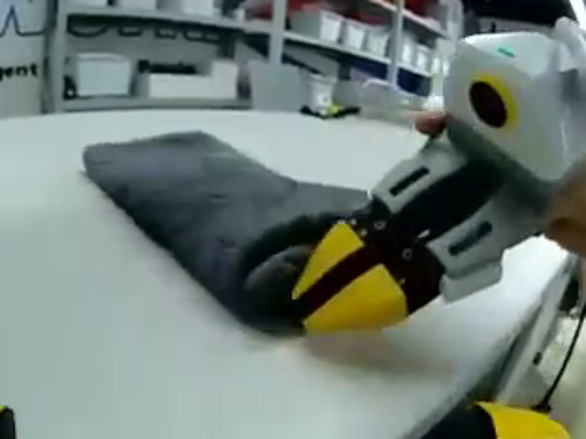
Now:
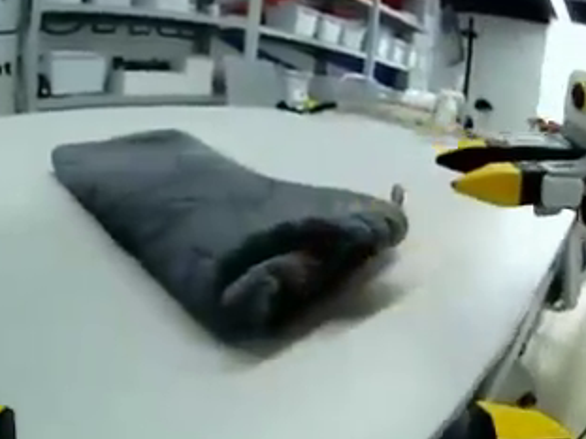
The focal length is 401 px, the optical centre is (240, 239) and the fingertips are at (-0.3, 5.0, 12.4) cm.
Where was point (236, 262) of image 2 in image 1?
[257, 251]
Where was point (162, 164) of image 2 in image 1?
[189, 165]
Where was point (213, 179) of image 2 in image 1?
[238, 180]
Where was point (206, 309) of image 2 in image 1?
[230, 294]
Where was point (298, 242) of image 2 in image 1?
[314, 233]
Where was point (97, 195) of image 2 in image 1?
[128, 191]
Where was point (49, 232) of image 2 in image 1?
[79, 227]
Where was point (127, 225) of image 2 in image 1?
[157, 218]
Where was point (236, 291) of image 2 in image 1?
[258, 276]
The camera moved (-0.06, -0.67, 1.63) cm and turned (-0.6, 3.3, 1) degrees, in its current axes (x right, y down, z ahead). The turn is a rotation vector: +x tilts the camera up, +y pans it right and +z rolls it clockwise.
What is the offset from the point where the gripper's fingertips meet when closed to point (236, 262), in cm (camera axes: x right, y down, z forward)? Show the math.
Match in image 1: (257, 251)
Lens distortion: small
Corrected for the turn = (257, 251) rotated by (0.6, -3.3, -1) degrees = (234, 247)
Shift in y = 247 - 262 = -15 px
Pixels from centre = 247 - 239 = 8 px
Depth = (focal length × move down - pixels from centre × move ahead) / shift = (401 × (-0.67) - 8 × 1.63) / (-15) = (-268.67 - 13.04) / (-15) = -281.71 / (-15) = 18.8 cm
Right of the camera = (x - centre x) × depth / focal length = (236 - 240) × 18.8 / 401 = -0.2 cm
Down from the camera = (y - centre y) × depth / focal length = (262 - 239) × 18.8 / 401 = 1.1 cm
Offset = (right, down, depth) - fingertips = (-0.2, 1.1, 18.8) - (-0.3, 5.0, 12.4) = (0.1, -3.9, 6.4) cm
Is that point where the fingertips would close? no
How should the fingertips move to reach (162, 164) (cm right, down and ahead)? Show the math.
Match in image 1: (189, 165)
Lens distortion: small
Corrected for the turn = (189, 165) rotated by (0.6, -3.3, -1) degrees = (164, 161)
Shift in y = 161 - 164 = -3 px, too small to triangulate
Estimated depth ≈ 35.1 cm
Right of the camera ≈ -7.0 cm
Down from the camera ≈ -6.7 cm
Offset = (right, down, depth) - fingertips = (-7.0, -6.7, 35.1) - (-0.3, 5.0, 12.4) = (-6.7, -11.7, 22.7) cm
Is that point where the fingertips would close? no
